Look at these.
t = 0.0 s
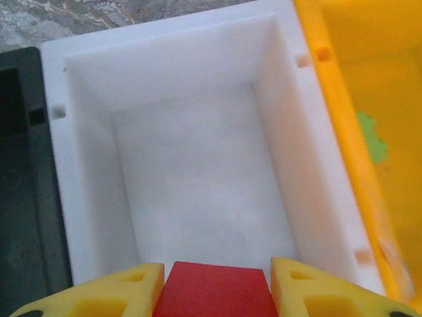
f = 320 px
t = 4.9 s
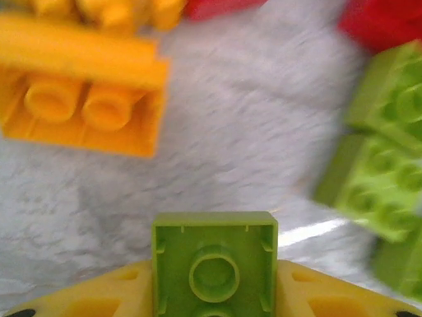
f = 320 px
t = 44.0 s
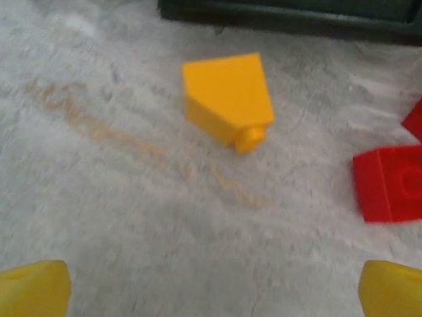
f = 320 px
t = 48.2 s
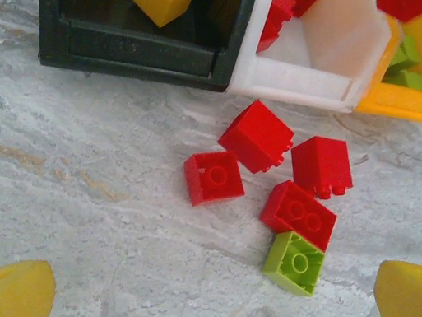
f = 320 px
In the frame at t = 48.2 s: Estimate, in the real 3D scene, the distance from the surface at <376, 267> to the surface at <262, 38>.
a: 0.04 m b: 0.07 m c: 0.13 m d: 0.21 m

d

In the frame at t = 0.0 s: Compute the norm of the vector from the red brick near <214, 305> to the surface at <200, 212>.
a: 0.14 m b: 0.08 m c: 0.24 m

a

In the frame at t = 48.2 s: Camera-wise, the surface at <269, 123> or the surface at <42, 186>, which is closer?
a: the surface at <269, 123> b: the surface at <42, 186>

b

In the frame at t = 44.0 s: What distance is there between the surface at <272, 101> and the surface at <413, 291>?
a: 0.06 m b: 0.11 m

b

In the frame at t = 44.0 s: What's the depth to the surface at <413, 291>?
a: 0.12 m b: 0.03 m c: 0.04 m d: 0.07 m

d

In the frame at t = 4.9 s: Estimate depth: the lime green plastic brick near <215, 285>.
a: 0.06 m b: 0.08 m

b

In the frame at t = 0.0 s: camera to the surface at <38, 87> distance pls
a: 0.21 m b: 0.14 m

b

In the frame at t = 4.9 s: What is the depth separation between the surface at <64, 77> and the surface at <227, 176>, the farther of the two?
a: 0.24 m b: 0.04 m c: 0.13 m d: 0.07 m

b

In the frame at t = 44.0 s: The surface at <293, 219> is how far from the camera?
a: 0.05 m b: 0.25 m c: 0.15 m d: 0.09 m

c

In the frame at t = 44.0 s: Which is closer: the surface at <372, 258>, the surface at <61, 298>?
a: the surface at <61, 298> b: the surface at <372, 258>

a

